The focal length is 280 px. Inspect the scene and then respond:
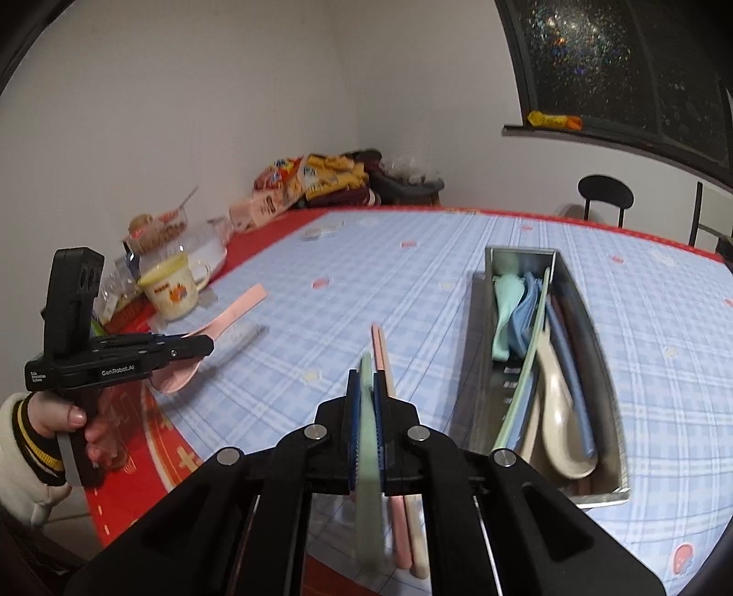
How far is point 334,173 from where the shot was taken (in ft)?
3.429

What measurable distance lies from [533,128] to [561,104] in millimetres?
243

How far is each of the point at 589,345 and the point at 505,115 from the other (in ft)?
3.959

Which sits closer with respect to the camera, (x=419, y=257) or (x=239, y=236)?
(x=419, y=257)

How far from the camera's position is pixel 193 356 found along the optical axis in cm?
20.7

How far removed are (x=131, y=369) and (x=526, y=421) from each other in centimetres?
28.4

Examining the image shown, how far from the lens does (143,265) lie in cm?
42.7

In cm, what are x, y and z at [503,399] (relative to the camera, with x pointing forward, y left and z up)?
(18.8, -10.6, -7.1)

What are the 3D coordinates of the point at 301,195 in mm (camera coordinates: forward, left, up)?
(928, 222, 387)

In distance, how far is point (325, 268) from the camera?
442 millimetres

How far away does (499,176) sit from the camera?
1077mm

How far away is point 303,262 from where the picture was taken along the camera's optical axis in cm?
47.9

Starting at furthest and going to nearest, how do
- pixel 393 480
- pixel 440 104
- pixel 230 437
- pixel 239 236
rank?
pixel 440 104, pixel 239 236, pixel 230 437, pixel 393 480

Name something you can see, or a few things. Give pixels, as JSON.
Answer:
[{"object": "steel tray", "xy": [609, 390]}, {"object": "green chopstick", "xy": [368, 440]}]

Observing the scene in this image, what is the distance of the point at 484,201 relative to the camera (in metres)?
1.180

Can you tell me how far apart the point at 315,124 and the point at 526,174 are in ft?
3.157

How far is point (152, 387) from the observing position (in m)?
0.268

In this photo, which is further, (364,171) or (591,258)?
(364,171)
